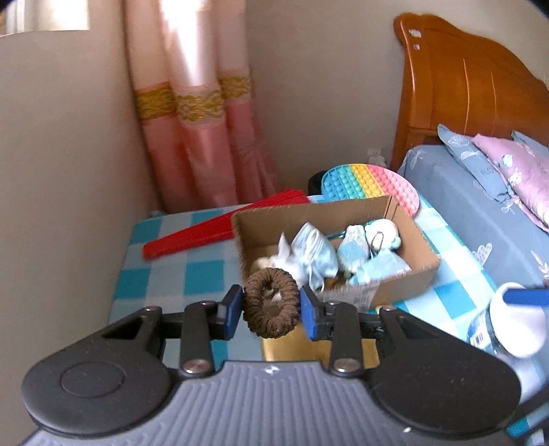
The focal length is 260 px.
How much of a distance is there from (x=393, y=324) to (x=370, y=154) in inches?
49.49

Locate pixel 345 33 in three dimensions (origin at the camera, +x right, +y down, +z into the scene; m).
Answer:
(0.302, -0.810, 0.786)

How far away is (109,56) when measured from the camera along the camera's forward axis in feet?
0.963

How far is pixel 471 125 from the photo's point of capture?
2.948ft

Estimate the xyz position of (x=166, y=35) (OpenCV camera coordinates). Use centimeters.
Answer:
(-18.0, -33.5, 31.4)

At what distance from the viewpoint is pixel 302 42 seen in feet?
2.638

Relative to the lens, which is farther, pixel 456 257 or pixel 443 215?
pixel 443 215

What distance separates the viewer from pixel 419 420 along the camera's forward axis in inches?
1.40

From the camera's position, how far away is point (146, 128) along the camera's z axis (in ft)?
1.490

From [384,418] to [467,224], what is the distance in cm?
88.4

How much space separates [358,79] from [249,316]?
1126mm

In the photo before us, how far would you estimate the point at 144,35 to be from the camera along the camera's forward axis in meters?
0.334

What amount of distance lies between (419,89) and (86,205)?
113.9cm

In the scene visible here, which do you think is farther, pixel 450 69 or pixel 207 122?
pixel 450 69

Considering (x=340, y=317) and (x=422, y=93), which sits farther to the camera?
(x=422, y=93)

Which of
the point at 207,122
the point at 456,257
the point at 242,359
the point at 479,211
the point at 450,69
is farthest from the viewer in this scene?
the point at 450,69

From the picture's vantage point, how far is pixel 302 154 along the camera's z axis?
1133 mm

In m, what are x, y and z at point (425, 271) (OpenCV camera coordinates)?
(0.171, 0.045, 0.246)

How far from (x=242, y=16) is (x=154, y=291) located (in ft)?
1.712

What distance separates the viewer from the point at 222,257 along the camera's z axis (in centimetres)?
36.2

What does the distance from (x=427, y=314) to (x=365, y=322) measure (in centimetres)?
24.8

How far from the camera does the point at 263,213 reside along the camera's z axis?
0.324 metres

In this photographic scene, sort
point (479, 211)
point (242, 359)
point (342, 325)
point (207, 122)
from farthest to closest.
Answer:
point (479, 211) → point (207, 122) → point (242, 359) → point (342, 325)
